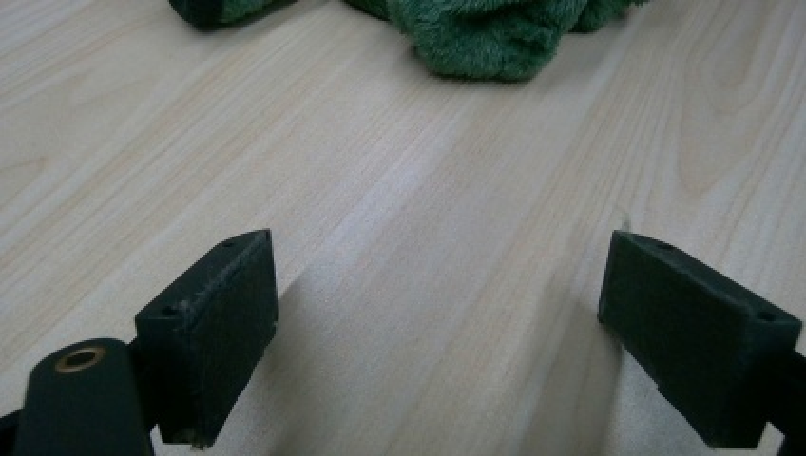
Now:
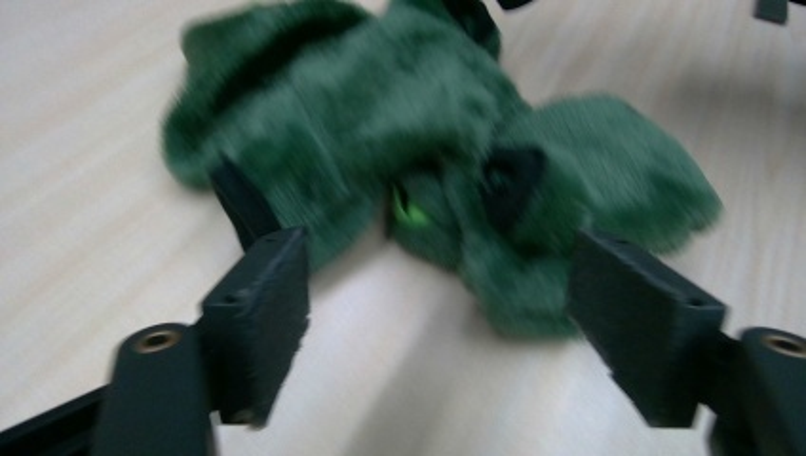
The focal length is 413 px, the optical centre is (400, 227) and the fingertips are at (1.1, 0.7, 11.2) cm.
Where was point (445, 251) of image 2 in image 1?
[378, 4]
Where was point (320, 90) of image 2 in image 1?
out of view
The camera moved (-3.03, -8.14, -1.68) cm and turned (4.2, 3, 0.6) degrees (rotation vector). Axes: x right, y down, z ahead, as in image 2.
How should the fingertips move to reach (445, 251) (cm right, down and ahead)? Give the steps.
In image 1: (378, 4)
Lens distortion: small
Corrected for the turn = (378, 4) rotated by (-4.2, -3, -0.6) degrees = (355, 41)
Shift in y = 41 - 251 = -210 px
Pixels from centre = 41 - 227 = -186 px
Depth = (focal length * move down - pixels from centre * move ahead) / shift = (413 * (-8.14) - (-186) * (-1.68)) / (-210) = (-3361.82 - 312.48) / (-210) = -3674.3 / (-210) = 17.5 cm
Right of the camera = (x - centre x) * depth / focal length = (445 - 400) * 17.5 / 413 = 1.9 cm
Down from the camera = (y - centre y) * depth / focal length = (251 - 227) * 17.5 / 413 = 1.0 cm
Offset = (right, down, depth) - fingertips = (1.9, 1.0, 17.5) - (1.1, 0.7, 11.2) = (0.8, 0.3, 6.3) cm
Would the fingertips close on that exact spot? no
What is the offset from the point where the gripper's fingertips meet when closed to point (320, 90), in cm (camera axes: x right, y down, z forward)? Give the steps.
In image 1: out of view, so can't triangulate
Estimated depth ≈ 16.3 cm
Right of the camera = (x - centre x) * depth / focal length = (320 - 400) * 16.3 / 413 = -3.2 cm
Down from the camera = (y - centre y) * depth / focal length = (90 - 227) * 16.3 / 413 = -5.4 cm
Offset = (right, down, depth) - fingertips = (-3.2, -5.4, 16.3) - (1.1, 0.7, 11.2) = (-4.3, -6.1, 5.1) cm
Would the fingertips close on that exact spot? no
